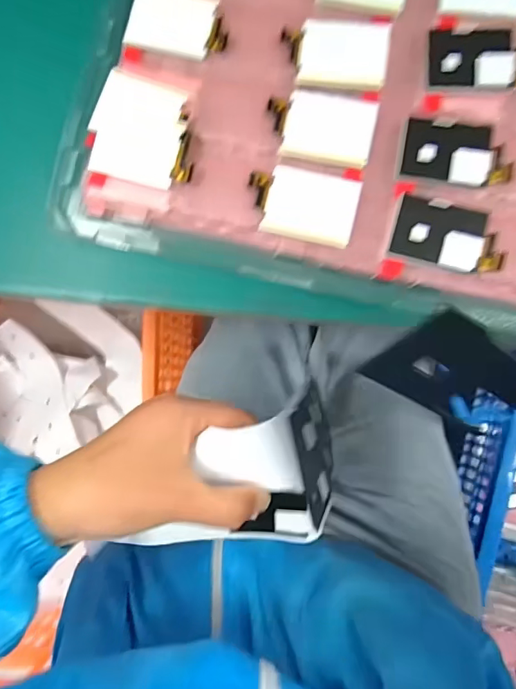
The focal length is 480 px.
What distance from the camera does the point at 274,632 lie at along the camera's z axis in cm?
31.9

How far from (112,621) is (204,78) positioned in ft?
1.23

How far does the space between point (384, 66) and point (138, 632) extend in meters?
0.40

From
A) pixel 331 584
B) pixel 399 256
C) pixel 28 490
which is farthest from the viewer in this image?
pixel 331 584

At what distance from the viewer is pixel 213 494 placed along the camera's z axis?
24.2 cm

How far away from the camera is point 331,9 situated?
26.3 centimetres

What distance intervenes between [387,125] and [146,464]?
0.22 m

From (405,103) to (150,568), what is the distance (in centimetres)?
37.1

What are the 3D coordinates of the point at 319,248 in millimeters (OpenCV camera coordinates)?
(33, -52, 256)

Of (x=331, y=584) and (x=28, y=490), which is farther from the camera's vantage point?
(x=331, y=584)

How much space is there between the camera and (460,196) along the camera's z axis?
0.25 m

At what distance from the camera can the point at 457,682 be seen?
314mm

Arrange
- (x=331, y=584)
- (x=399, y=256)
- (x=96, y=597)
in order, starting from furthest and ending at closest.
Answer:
(x=96, y=597) → (x=331, y=584) → (x=399, y=256)

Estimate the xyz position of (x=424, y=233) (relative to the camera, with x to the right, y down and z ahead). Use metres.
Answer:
(0.087, -0.058, 0.248)

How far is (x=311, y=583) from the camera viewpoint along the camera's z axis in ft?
1.12

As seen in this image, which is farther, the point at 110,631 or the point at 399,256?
the point at 110,631

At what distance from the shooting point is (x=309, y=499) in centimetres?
28.8

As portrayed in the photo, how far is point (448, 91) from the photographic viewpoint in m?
0.26

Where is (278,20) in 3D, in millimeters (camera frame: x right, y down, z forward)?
(11, -178, 262)

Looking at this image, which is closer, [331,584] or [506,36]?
[506,36]

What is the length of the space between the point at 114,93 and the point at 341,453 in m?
0.35

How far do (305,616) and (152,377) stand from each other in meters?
0.37

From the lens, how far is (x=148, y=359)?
616mm
